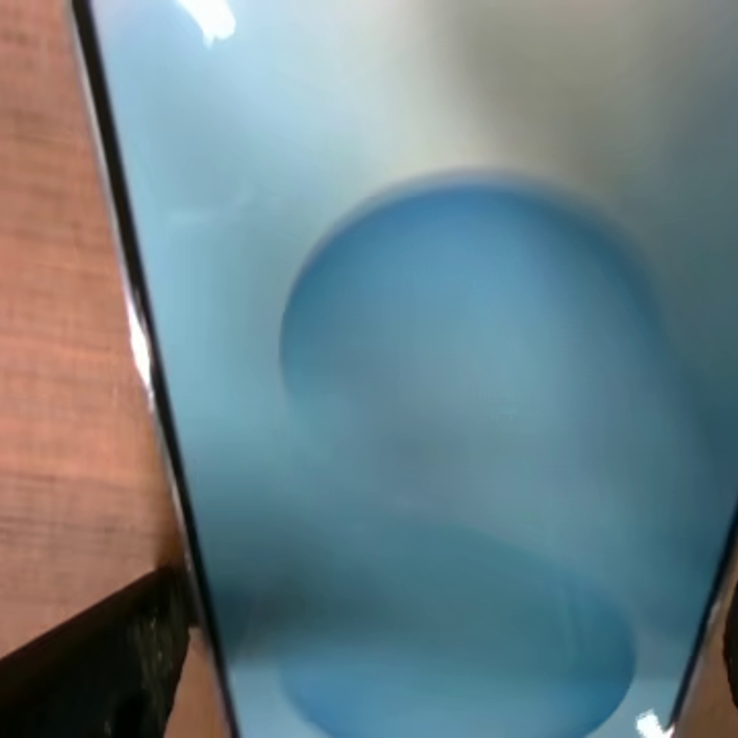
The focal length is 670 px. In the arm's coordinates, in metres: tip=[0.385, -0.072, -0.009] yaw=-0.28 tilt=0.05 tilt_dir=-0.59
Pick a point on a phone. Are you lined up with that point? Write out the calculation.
Phone: at (476, 203)
Going straight down, the gripper lands at: (460, 606)
Offset right in the picture ≈ 0.001 m
Offset up in the picture ≈ 0.058 m
Picture right, in the arm's axes = (cos(yaw), sin(yaw)) = (cos(-0.28), sin(-0.28)) = (0.961, -0.276)
Picture up, in the arm's axes = (-sin(yaw), cos(yaw)) = (0.276, 0.961)
Move = offset right · picture right + offset up · picture up = 0.001 · (0.961, -0.276) + 0.058 · (0.276, 0.961) = (0.017, 0.055) m
Goal = tip + move = (0.385, -0.072) + (0.017, 0.055) = (0.402, -0.017) m
Distance to move = √(0.017² + 0.055²) = 0.058 m
Lined up (within 0.02 m)? 0.058 ≥ 0.02, so no
